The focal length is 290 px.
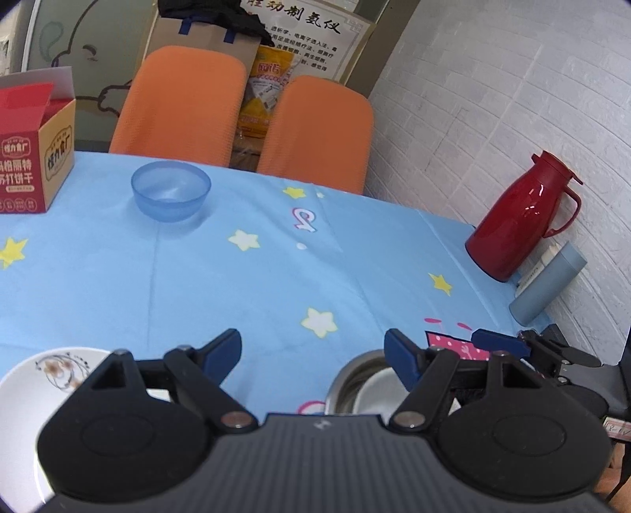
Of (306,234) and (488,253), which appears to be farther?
(488,253)

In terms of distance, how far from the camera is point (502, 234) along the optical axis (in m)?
0.538

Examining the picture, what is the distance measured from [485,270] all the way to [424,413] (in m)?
0.603

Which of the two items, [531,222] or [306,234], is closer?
[306,234]

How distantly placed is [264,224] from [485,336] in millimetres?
297

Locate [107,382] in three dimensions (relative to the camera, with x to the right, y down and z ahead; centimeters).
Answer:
(-7.0, 3.8, 6.8)

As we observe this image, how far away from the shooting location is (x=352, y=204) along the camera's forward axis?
1.759 ft

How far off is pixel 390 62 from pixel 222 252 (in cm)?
130.6

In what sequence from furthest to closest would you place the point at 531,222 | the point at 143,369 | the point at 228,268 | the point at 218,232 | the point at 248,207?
the point at 531,222 → the point at 248,207 → the point at 218,232 → the point at 228,268 → the point at 143,369

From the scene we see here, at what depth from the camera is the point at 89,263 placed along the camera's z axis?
227 millimetres

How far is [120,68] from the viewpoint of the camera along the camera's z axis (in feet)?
2.793

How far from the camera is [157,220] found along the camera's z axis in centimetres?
29.7

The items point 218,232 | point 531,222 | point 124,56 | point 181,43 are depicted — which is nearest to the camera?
point 218,232

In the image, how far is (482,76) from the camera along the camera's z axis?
2.274 ft

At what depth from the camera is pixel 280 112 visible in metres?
0.812

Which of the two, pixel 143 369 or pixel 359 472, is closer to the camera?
pixel 359 472

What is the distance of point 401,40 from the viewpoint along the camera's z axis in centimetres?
105.2

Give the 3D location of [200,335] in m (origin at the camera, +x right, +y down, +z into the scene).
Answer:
(-0.110, 0.064, 0.237)

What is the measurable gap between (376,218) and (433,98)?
69.4 centimetres

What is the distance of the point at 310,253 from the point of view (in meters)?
0.380

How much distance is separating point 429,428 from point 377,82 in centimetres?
149.6

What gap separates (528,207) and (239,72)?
0.809 metres

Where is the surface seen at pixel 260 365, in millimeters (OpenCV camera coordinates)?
(-57, 89, 241)
